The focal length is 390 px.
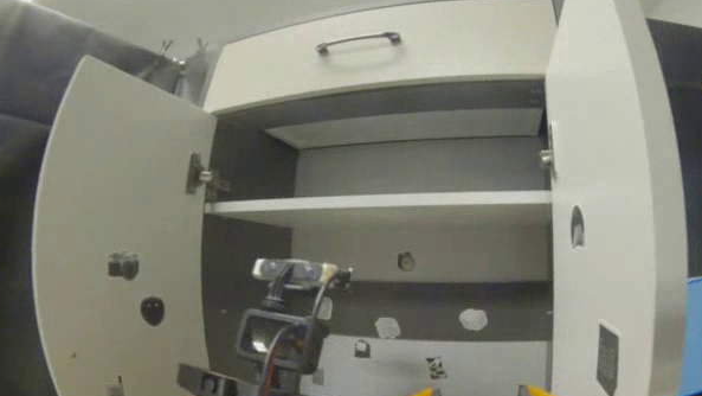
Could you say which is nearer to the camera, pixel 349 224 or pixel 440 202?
pixel 440 202

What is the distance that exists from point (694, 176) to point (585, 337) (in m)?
0.571

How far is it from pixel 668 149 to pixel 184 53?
141.1 cm

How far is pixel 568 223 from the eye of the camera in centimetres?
25.8

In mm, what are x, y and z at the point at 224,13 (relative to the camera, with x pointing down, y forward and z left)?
(-734, 1172, 514)

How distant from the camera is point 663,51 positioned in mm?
554

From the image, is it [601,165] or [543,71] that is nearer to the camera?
[601,165]

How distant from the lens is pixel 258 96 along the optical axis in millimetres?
520

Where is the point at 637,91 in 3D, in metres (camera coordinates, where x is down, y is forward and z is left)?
(-0.053, 0.116, -0.109)

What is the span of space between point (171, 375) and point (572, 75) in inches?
22.34

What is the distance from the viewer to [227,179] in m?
0.597

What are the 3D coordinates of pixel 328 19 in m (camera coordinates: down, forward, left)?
(-0.292, 0.505, 0.053)

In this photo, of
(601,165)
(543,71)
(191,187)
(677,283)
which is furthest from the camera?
(191,187)

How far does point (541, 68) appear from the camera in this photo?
0.376m

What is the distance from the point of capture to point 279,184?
74.3 cm

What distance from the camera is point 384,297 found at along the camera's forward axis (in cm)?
68.4

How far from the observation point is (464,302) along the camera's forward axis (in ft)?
2.042

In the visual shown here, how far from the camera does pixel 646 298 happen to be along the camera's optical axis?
10.6 centimetres

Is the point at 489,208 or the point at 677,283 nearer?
the point at 677,283

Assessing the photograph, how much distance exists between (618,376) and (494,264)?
509 mm

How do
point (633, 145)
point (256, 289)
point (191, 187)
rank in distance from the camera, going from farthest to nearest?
point (256, 289) > point (191, 187) > point (633, 145)

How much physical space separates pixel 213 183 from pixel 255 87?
0.549 feet

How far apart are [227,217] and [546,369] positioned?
618 millimetres
